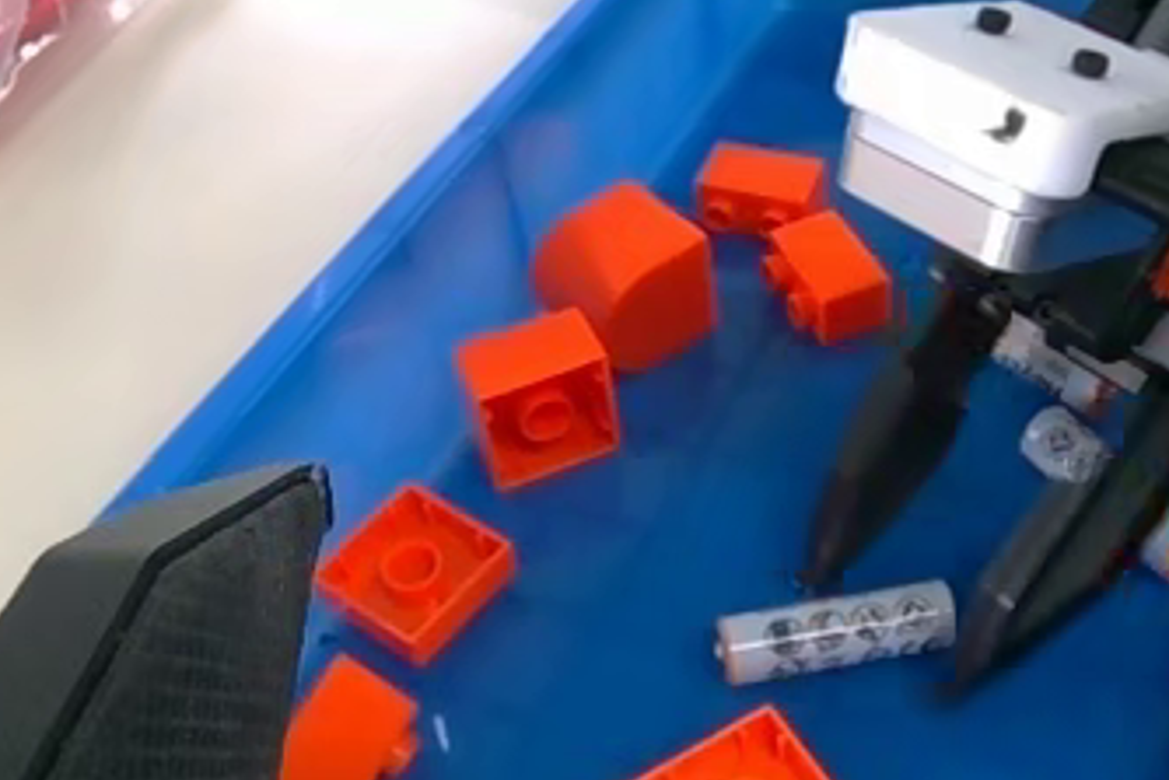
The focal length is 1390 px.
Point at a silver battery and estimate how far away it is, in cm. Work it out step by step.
Location: (904, 620)
Edge pixels: (715, 654), (953, 612)
Size in the image = sqrt((953 - 715)^2 + (654 - 612)^2) = 242 px
Real size: about 4.5 cm
Distance = focal length * real size / size in the image = 1390 * 4.5 / 242 = 25.8 cm
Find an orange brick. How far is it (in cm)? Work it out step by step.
Location: (540, 376)
Edge pixels: (518, 327), (565, 466)
Size in the image = sqrt((565 - 518)^2 + (466 - 327)^2) = 147 px
Real size: about 3.2 cm
Distance = focal length * real size / size in the image = 1390 * 3.2 / 147 = 30.3 cm
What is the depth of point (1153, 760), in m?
0.245
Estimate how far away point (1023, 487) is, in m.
0.290
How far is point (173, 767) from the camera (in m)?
0.073
